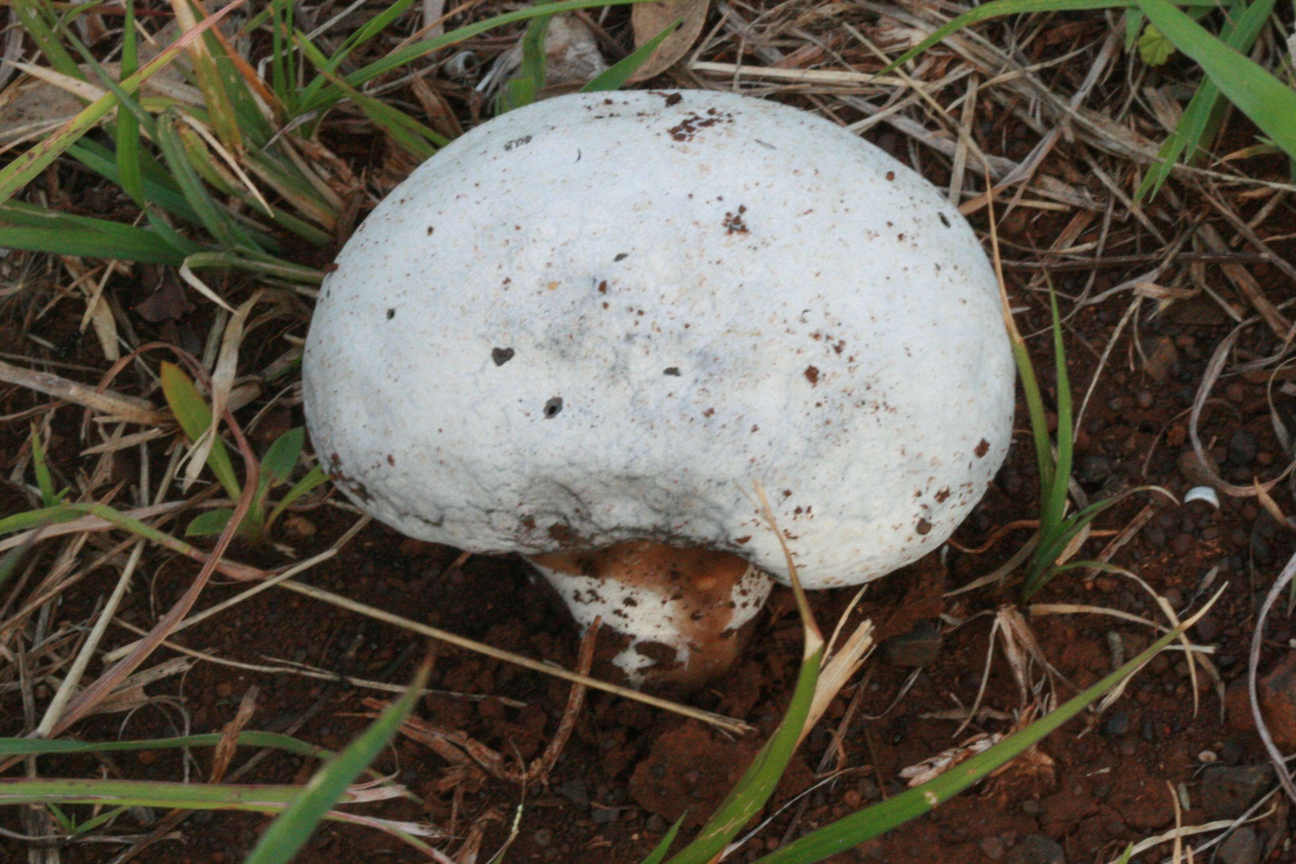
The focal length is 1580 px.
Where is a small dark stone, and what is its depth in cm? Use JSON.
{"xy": [1233, 789], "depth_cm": 30.0}
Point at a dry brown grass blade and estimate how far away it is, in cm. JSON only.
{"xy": [175, 609], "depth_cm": 28.0}
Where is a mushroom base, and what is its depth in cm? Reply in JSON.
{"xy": [661, 605], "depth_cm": 30.4}
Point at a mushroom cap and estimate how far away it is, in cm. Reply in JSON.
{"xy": [666, 339], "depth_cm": 26.3}
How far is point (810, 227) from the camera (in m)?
0.267
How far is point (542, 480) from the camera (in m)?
0.270
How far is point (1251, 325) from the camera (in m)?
0.339
